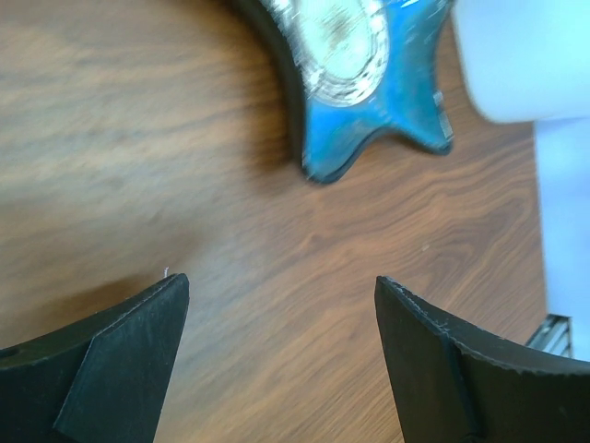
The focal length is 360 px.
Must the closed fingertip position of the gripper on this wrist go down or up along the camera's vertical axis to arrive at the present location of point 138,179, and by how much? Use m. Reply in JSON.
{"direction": "up", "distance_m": 0.046}

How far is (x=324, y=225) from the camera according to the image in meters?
0.251

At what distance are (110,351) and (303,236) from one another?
0.163 metres

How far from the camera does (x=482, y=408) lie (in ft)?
0.208

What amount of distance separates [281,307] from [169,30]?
169 mm

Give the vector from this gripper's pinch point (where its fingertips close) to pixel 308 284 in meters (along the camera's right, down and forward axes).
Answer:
(0.013, 0.016, 0.095)

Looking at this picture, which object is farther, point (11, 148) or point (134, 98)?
point (134, 98)

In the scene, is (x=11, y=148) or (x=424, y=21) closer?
(x=11, y=148)

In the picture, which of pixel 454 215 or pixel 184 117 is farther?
pixel 454 215

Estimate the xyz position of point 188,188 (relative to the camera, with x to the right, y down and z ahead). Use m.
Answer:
(-0.060, -0.019, 0.191)

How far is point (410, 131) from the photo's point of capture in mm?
254

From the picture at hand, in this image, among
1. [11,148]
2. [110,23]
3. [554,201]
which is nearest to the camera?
[11,148]

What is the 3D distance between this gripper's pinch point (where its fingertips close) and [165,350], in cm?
5.0

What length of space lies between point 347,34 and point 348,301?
0.621ft

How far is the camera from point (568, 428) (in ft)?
0.159

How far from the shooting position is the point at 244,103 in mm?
210

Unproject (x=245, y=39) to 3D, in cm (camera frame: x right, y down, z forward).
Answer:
(-3.2, -10.8, 20.8)

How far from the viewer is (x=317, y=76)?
232 millimetres

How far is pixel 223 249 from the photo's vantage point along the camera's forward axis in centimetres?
20.4

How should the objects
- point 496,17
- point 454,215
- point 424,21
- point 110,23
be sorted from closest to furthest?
1. point 110,23
2. point 424,21
3. point 496,17
4. point 454,215

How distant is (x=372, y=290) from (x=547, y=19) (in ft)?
0.807

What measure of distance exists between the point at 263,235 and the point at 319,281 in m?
0.056

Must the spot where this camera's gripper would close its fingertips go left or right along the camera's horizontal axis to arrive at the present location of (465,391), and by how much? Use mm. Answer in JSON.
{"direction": "right", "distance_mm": 40}

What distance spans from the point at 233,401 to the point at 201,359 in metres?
0.036

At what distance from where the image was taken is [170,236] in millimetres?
186

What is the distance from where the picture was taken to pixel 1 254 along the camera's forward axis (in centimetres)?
14.4

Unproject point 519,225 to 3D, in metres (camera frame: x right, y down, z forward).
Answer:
(0.279, 0.001, 0.455)
